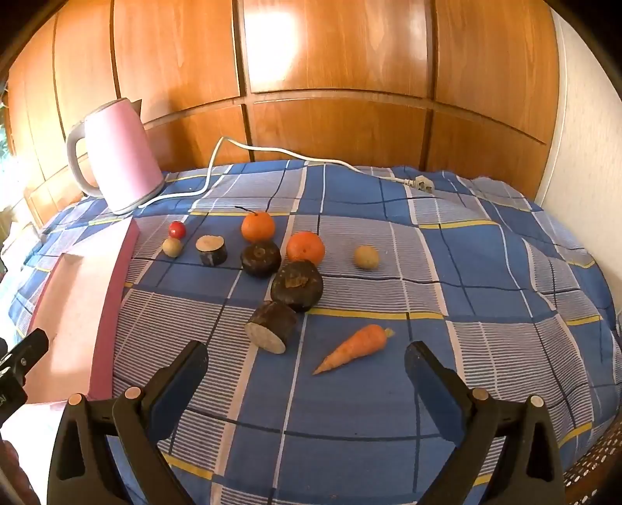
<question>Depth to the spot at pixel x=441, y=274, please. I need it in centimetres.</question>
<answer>23.3 cm</answer>
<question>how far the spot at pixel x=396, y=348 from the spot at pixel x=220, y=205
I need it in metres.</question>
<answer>0.315 m</answer>
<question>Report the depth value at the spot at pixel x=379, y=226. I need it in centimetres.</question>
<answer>29.1 cm</answer>
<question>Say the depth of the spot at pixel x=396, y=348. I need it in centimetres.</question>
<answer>17.6 cm</answer>
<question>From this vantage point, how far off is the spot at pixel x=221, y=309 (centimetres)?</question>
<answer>21.0 cm</answer>
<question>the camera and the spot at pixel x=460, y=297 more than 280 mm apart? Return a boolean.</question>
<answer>false</answer>
